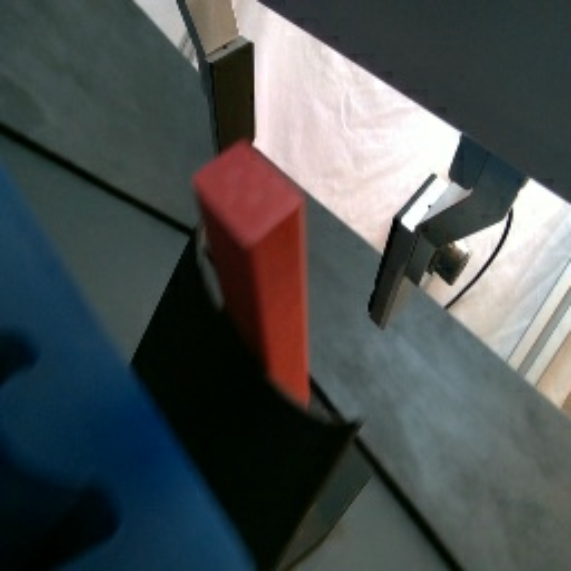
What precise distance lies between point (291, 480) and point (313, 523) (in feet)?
0.236

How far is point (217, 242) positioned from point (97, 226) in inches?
9.24

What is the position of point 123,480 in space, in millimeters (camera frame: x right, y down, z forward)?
(-36, 33, 80)

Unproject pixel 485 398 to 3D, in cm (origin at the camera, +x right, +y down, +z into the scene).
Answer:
(23.0, 9.2, 38.6)

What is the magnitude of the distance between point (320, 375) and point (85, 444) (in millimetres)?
330

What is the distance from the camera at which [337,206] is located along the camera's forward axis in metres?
0.680

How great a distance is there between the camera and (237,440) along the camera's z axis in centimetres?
16.2

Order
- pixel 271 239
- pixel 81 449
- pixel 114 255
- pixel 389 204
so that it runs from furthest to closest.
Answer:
1. pixel 389 204
2. pixel 114 255
3. pixel 271 239
4. pixel 81 449

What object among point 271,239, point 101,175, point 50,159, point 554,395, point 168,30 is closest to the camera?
point 271,239

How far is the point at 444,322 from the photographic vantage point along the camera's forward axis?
446mm

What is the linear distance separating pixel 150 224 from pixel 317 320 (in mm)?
229

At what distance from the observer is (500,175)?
0.090 m

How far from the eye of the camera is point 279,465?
149 mm

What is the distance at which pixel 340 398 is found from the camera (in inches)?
14.91

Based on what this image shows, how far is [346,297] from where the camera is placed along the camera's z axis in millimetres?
460

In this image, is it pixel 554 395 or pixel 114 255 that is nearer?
pixel 114 255

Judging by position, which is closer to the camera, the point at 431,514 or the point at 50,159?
the point at 431,514

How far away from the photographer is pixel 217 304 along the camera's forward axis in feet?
0.592

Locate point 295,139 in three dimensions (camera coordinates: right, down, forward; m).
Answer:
(0.036, -0.242, 0.757)

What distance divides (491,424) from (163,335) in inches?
13.78

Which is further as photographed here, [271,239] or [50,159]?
[50,159]

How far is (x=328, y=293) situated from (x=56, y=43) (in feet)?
1.232

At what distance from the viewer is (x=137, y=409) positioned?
0.099 meters
